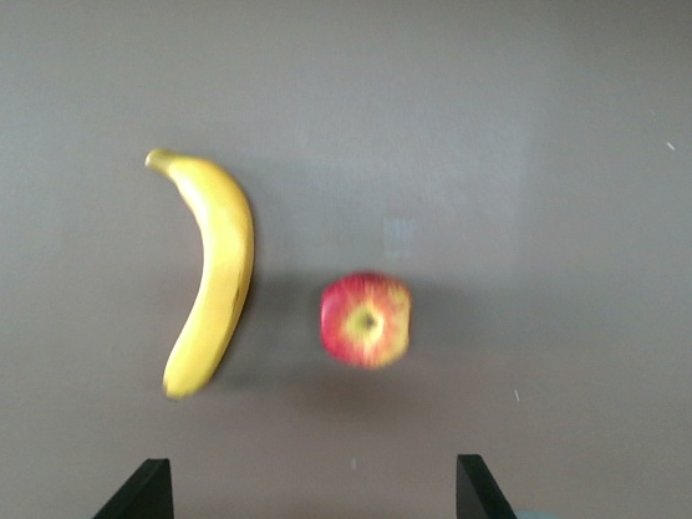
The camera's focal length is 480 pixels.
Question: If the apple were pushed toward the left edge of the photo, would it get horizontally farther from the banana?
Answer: no

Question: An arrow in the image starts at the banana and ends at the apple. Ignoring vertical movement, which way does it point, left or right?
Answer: right

